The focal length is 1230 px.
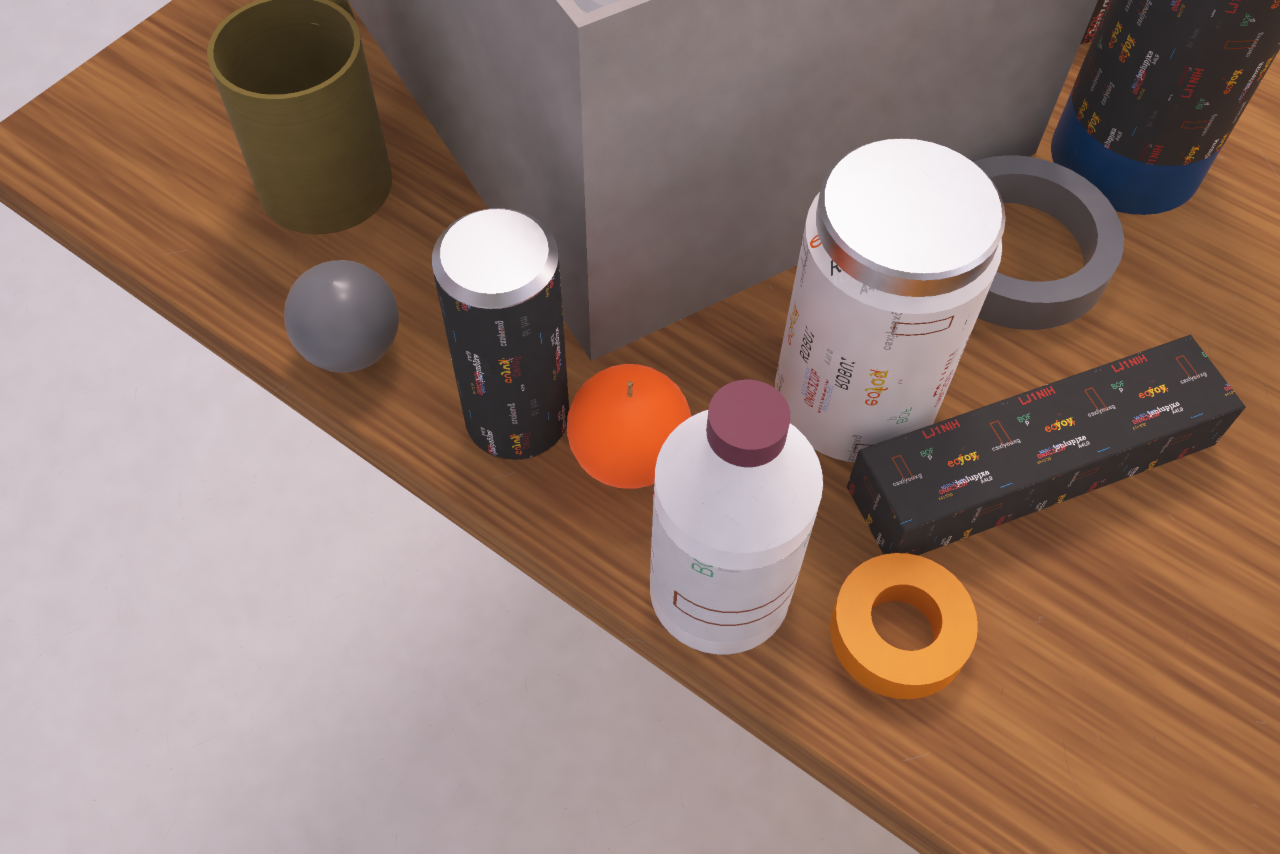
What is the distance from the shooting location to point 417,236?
68.7cm

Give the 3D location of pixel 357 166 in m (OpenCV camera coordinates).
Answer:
(-0.152, -0.140, 0.659)

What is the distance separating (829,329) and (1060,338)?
7.42 inches

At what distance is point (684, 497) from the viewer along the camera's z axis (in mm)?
470

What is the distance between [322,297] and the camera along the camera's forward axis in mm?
595

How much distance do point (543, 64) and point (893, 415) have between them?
0.223 m

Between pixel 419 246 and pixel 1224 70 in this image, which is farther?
pixel 419 246

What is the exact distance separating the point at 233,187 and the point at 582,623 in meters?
0.921

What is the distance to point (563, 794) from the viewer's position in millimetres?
1416

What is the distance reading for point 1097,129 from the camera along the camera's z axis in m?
0.672

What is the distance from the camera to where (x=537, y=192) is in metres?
0.597

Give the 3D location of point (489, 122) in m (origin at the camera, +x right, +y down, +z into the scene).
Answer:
(-0.076, -0.153, 0.618)

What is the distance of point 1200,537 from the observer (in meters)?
0.595

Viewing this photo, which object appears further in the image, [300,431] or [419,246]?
[300,431]

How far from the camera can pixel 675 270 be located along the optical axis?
2.031 feet

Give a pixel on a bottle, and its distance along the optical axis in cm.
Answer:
(732, 519), 46.3 cm

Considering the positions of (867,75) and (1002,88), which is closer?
(867,75)

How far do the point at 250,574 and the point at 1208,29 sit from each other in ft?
4.227

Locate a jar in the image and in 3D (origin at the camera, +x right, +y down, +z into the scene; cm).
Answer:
(886, 292), at (10.0, -5.5, 49.8)
